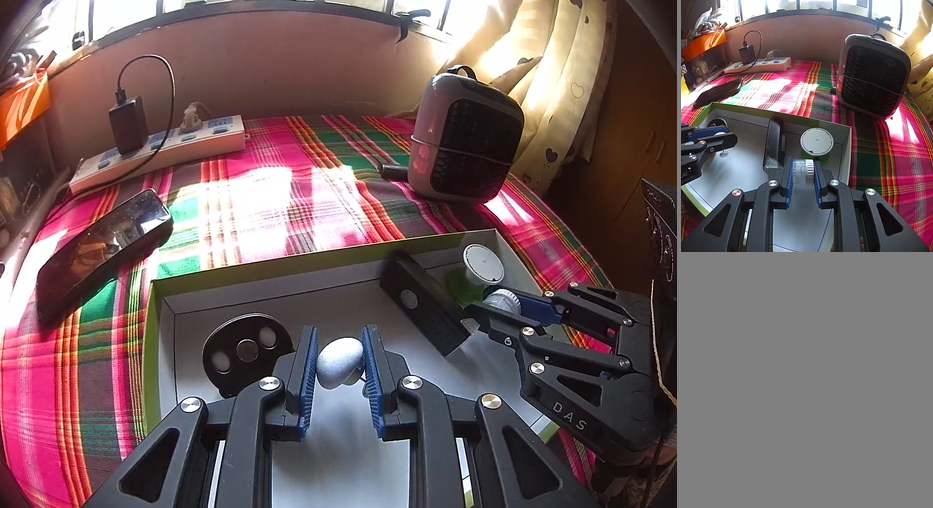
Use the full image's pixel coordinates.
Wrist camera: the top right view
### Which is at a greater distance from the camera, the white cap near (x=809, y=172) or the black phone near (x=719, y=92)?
I'd go with the black phone.

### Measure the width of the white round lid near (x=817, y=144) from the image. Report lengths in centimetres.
3.4 cm wide.

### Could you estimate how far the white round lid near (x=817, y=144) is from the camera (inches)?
4.6 in, roughly.

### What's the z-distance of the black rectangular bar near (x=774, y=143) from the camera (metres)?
It's about 0.126 m away.

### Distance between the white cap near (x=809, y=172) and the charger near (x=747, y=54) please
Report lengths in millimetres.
About 410 mm apart.

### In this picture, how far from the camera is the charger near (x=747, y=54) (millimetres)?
Maybe 315 mm.

